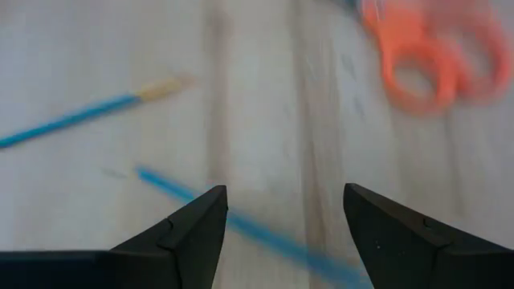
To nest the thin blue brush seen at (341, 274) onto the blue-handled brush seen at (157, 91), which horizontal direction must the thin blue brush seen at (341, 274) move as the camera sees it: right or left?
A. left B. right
A
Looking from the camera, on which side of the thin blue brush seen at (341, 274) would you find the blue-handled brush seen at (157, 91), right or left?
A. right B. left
B
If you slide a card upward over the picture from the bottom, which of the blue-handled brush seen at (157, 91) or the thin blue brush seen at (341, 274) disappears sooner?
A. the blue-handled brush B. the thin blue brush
B
